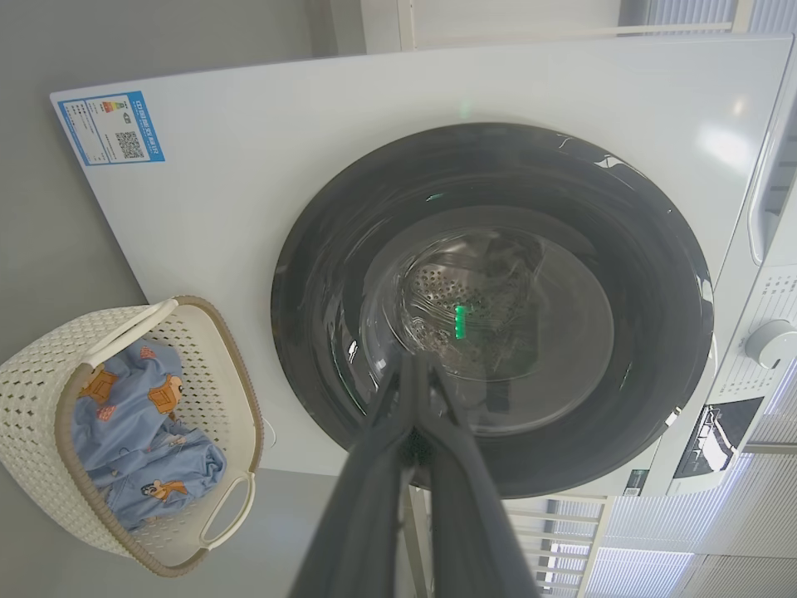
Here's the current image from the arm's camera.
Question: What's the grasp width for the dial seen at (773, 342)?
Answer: 2.0 inches

